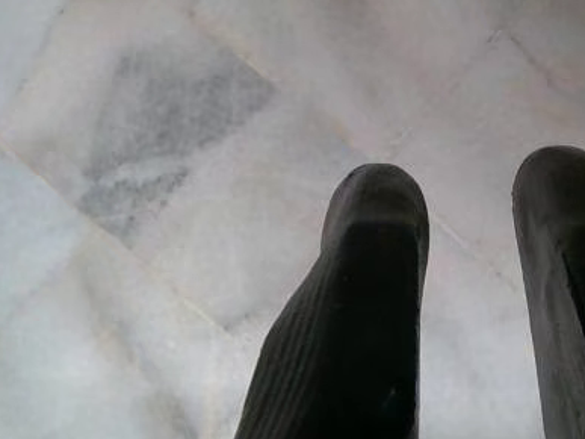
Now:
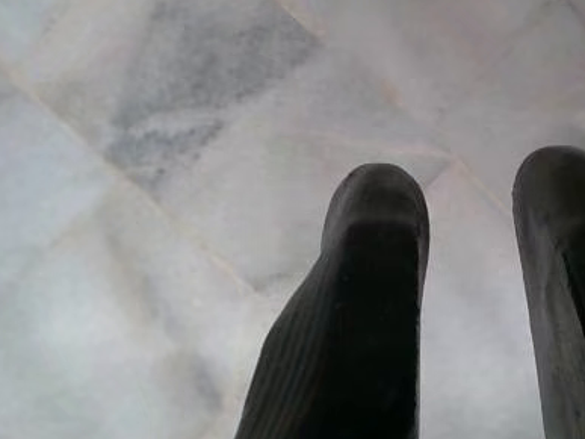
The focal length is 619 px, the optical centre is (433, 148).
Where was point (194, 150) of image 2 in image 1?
[161, 197]
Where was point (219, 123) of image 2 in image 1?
[185, 170]
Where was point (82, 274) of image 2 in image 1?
[61, 321]
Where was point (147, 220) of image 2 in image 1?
[120, 266]
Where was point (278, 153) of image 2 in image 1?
[241, 196]
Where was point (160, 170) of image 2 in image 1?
[131, 217]
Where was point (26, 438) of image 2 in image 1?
out of view
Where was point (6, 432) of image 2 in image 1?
out of view
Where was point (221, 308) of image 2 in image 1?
[194, 348]
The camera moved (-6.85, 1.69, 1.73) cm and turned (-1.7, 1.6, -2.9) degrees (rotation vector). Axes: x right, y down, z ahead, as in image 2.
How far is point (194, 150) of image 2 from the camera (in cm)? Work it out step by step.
Match in image 1: (161, 197)
Lens distortion: small
Without the rotation = (161, 197) rotated by (1.7, -1.6, 2.9) degrees = (139, 165)
Parallax in x = 139 - 194 = -55 px
Pixels from centre = 139 - 433 = -294 px
Depth = (focal length * move right - pixels from centre * move ahead) / parallax = (619 * (-6.85) - (-294) * 1.73) / (-55) = (-4240.15 - (-508.62)) / (-55) = -3731.53 / (-55) = 67.8 cm
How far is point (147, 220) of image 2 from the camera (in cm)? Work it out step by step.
Match in image 1: (120, 266)
Lens distortion: small
Without the rotation = (120, 266) rotated by (1.7, -1.6, 2.9) degrees = (94, 232)
Parallax in x = 94 - 147 = -53 px
Pixels from centre = 94 - 433 = -339 px
Depth = (focal length * move right - pixels from centre * move ahead) / parallax = (619 * (-6.85) - (-339) * 1.73) / (-53) = (-4240.15 - (-586.47)) / (-53) = -3653.68 / (-53) = 68.9 cm
